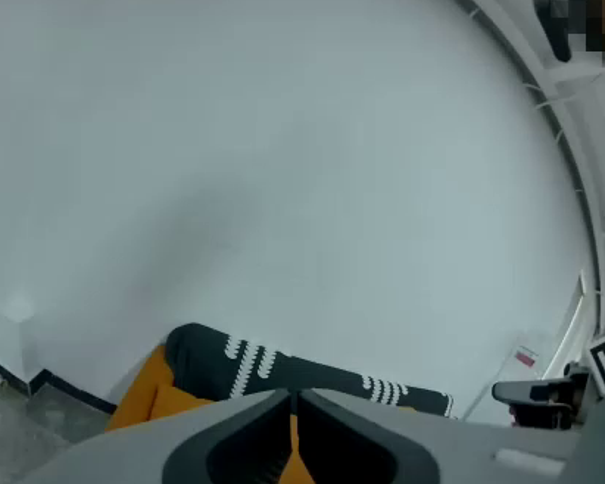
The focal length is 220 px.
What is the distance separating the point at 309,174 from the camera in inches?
28.00

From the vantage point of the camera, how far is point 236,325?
0.700 m

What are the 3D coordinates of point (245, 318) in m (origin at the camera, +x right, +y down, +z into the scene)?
(-0.196, 0.257, 0.705)

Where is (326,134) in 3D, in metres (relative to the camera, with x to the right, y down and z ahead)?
(0.077, -0.351, 0.709)

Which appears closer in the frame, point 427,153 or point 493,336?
point 427,153

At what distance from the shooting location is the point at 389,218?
0.794 m

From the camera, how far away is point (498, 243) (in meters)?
0.968

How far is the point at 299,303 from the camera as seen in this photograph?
0.748m

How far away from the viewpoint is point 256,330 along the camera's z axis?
0.719 metres

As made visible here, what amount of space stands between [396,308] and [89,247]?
1.157m

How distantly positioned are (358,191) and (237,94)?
0.493 meters

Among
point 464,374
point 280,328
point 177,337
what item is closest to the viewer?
point 177,337

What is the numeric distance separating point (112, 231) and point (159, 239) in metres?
0.164

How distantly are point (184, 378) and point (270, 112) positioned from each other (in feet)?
2.880

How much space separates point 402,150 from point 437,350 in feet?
3.139

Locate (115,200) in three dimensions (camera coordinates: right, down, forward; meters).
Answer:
(-0.571, -0.151, 0.569)

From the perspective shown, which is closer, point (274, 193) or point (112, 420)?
point (112, 420)

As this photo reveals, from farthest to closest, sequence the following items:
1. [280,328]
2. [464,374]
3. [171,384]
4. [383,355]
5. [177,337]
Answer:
1. [464,374]
2. [383,355]
3. [280,328]
4. [177,337]
5. [171,384]

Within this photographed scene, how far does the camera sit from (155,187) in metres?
0.600

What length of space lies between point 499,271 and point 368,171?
97.1 cm

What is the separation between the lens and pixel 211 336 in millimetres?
651

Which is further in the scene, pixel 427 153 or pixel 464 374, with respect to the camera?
pixel 464 374

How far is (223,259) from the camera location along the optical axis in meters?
0.673
